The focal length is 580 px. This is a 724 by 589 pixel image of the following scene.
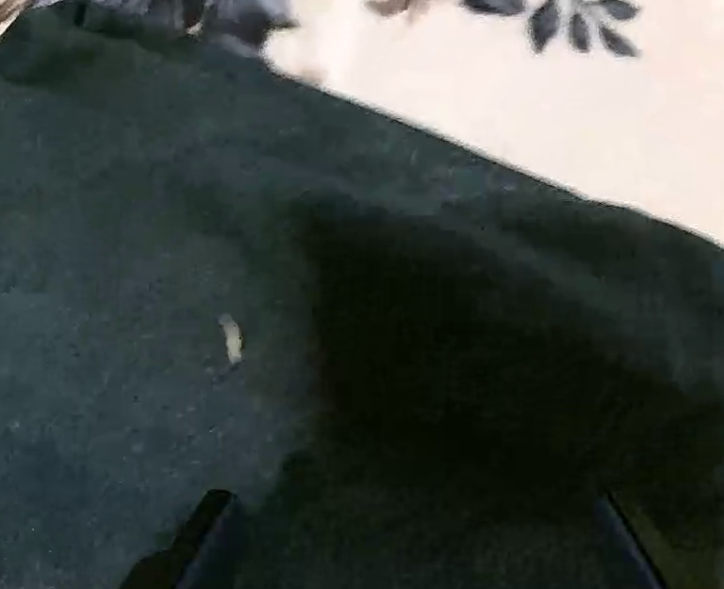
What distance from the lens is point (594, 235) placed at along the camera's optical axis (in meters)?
0.172

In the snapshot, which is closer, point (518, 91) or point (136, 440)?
point (136, 440)

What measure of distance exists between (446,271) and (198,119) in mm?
92

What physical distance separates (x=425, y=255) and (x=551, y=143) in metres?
0.061

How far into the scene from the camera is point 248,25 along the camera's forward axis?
19.1 cm

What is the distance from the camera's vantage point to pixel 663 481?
5.96 inches

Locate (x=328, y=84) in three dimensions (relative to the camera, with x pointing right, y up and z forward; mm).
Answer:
(-12, 71, 187)

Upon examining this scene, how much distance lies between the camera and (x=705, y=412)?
156 mm

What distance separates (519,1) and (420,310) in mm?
126

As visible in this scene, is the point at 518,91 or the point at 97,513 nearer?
the point at 97,513

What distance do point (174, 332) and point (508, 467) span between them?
4.04 inches

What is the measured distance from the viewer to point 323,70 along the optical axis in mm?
188

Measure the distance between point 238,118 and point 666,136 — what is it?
0.148 m

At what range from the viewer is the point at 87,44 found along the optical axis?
0.176m

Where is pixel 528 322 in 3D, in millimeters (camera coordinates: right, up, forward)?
(49, -8, 164)

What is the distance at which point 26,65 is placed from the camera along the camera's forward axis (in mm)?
174

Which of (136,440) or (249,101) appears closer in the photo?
(136,440)

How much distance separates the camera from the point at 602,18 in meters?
0.192

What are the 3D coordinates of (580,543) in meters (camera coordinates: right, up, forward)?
(0.063, -0.072, 0.147)

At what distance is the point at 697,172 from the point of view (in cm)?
18.0

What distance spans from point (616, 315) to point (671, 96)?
0.304 feet
